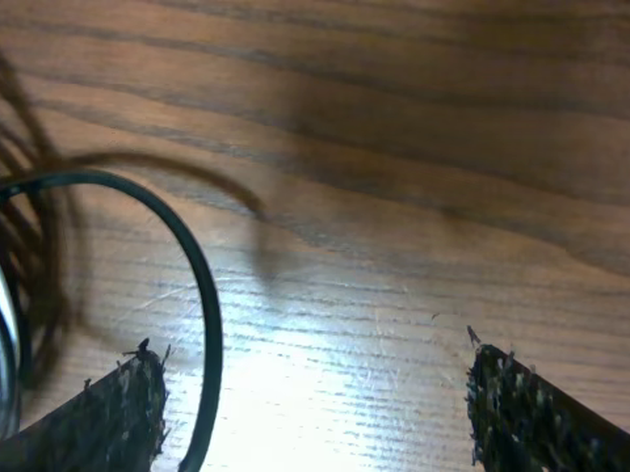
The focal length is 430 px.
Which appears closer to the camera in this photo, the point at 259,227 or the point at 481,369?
the point at 481,369

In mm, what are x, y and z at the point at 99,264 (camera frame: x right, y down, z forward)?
(-75, 10, 147)

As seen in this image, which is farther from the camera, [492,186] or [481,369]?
[492,186]

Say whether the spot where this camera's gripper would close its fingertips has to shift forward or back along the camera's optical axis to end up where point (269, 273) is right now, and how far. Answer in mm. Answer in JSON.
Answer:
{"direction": "forward", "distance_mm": 48}

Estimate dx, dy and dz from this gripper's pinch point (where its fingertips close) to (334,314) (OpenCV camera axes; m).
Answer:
(0.008, -0.008, 0.048)

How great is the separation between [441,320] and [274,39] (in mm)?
105

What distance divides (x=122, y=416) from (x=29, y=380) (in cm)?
11.3

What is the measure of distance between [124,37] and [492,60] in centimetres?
11.6

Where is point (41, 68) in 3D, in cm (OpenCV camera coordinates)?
(-9.1, -5.5, 13.8)

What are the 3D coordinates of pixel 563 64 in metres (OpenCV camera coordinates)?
(0.074, -0.051, 0.127)

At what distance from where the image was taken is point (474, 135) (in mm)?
132

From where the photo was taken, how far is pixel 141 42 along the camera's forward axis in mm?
135

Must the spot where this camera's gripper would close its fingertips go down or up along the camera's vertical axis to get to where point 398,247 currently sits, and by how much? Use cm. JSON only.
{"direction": "up", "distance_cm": 3.1}

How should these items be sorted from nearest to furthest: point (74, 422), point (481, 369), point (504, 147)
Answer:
point (74, 422) → point (481, 369) → point (504, 147)

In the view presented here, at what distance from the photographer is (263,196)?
0.139 metres

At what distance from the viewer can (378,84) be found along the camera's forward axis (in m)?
0.132

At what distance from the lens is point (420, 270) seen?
5.46 inches

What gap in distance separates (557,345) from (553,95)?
3.13 inches

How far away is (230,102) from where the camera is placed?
0.136 meters

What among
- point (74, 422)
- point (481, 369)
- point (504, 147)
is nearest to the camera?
point (74, 422)

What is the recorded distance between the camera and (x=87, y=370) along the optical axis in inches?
6.02

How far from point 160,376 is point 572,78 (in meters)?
0.140

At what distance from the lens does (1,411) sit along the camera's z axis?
131mm

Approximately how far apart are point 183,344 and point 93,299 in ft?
0.116

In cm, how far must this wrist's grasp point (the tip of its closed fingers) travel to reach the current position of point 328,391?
5.6

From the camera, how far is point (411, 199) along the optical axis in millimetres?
136
